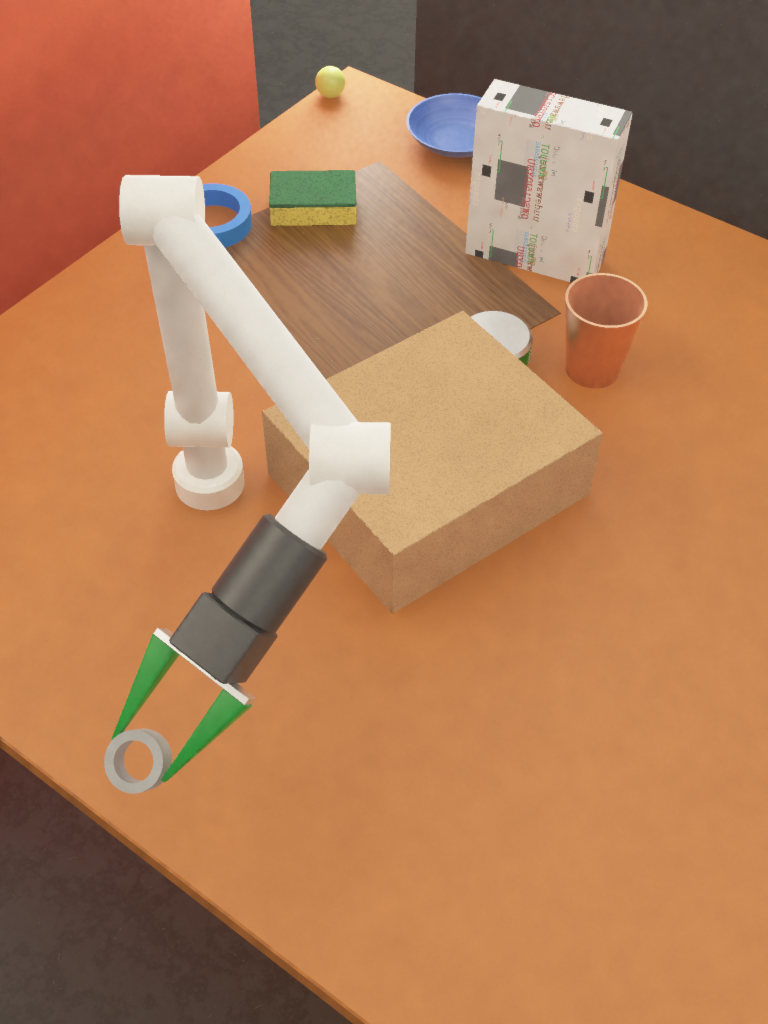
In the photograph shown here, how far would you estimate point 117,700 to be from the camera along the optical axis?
1.090 m

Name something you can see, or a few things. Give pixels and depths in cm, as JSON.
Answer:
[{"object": "box", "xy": [544, 180], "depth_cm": 136.4}]

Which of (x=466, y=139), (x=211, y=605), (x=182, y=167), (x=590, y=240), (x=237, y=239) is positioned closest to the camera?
(x=211, y=605)

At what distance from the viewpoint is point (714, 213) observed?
5.793 feet

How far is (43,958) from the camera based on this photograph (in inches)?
71.23

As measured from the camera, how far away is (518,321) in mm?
1360

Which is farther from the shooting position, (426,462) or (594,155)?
(594,155)

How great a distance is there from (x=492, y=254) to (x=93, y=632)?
26.98 inches

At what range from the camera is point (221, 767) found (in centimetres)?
104.9

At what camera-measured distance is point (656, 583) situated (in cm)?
117.7

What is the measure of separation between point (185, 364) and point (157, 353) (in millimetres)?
309

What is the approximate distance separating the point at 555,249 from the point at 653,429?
270 mm

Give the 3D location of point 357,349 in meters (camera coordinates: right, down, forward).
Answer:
(-0.031, -0.188, 1.380)

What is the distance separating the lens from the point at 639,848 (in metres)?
1.005

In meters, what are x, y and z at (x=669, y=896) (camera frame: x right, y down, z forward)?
(0.234, 0.316, 0.979)

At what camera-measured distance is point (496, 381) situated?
1.216m

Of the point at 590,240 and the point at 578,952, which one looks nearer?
the point at 578,952

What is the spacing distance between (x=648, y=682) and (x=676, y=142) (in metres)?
0.948
